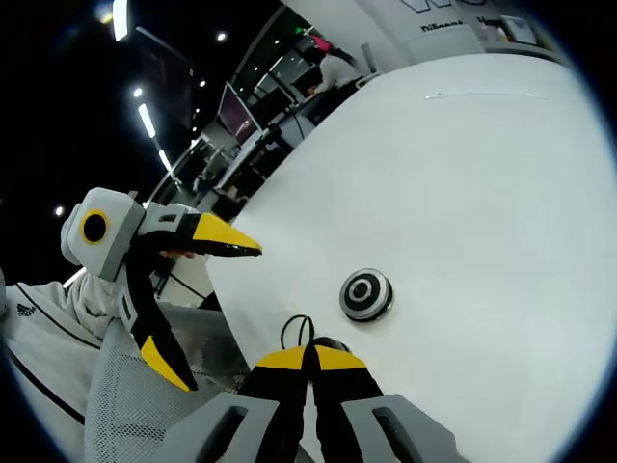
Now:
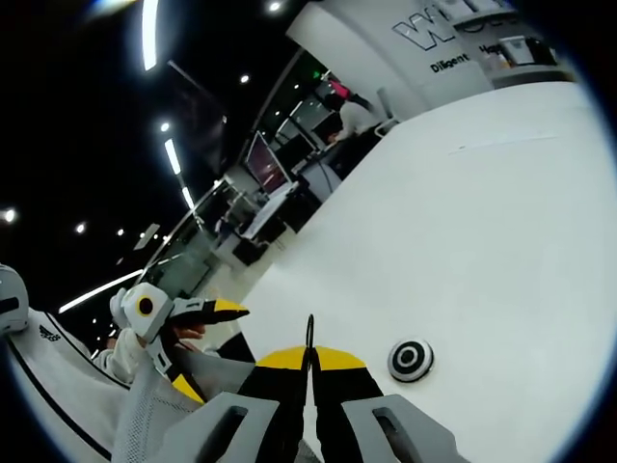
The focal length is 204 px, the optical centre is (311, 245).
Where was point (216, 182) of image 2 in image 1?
[193, 142]
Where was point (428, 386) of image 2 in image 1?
[387, 328]
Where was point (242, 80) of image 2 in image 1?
[219, 38]
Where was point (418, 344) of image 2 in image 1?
[374, 277]
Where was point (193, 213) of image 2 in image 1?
[170, 175]
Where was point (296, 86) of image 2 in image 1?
[276, 41]
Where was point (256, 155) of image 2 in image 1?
[229, 107]
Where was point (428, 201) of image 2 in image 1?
[397, 139]
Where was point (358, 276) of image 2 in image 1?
[318, 212]
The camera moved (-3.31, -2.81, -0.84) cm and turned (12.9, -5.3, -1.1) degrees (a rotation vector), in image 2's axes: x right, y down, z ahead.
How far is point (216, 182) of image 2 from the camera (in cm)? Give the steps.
Match in image 1: (193, 142)
Lens distortion: too large to triangulate
Depth ≈ 478.4 cm
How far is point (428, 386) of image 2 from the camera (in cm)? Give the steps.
Match in image 1: (387, 328)
Lens distortion: too large to triangulate
Depth ≈ 12.2 cm
